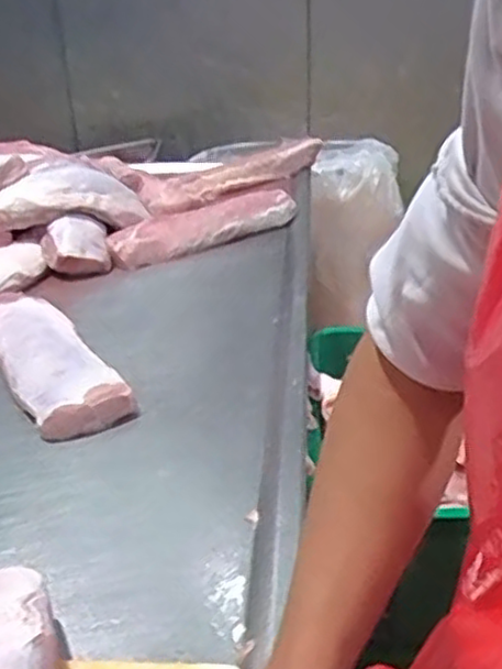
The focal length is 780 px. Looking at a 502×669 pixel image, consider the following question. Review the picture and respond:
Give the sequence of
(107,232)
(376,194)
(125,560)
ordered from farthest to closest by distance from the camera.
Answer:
(376,194) → (107,232) → (125,560)

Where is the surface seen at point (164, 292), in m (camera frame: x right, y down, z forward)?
(-0.162, -0.078, 1.462)

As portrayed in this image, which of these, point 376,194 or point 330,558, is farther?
point 376,194

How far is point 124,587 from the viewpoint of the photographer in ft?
2.442

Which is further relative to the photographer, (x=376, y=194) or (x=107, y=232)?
(x=376, y=194)

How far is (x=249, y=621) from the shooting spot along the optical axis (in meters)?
0.679

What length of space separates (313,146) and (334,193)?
158 mm

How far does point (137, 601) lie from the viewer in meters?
0.724

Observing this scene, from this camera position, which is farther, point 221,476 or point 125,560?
point 221,476

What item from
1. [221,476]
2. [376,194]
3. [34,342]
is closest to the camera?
[221,476]

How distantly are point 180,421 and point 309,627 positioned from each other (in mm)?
621

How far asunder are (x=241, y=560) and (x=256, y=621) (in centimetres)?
9.5

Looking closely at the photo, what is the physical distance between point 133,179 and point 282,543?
1417 mm

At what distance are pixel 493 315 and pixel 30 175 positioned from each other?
4.955 feet

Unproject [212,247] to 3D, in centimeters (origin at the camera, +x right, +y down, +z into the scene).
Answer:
(-8.1, -18.1, 165.0)

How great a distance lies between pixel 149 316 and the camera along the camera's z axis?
133.8 centimetres

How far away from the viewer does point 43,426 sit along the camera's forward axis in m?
0.996

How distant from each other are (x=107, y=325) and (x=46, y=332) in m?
0.119

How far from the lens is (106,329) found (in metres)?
1.277

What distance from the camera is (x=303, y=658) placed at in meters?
0.405

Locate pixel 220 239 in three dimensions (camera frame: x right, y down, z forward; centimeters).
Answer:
(-6.5, -20.0, 167.2)

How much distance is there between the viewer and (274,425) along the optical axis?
38.60 inches

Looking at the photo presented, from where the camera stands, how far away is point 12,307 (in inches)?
50.90
